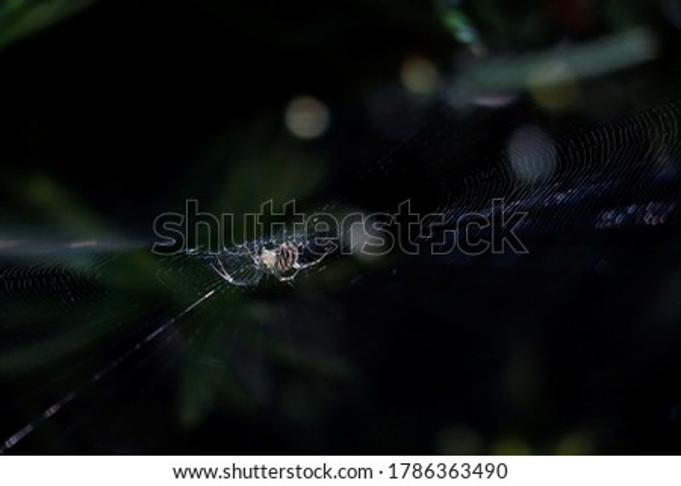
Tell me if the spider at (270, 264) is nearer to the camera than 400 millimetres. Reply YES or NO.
YES
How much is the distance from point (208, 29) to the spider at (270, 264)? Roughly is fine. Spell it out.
fifty-six millimetres
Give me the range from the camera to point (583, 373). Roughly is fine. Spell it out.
one hundred thirty-one millimetres
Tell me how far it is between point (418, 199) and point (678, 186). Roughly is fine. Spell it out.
thirty millimetres
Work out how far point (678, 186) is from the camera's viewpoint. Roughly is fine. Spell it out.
one hundred thirty-six millimetres
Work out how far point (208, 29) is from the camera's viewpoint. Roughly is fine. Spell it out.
one hundred twenty-six millimetres
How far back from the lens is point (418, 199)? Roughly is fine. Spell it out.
one hundred thirty-two millimetres
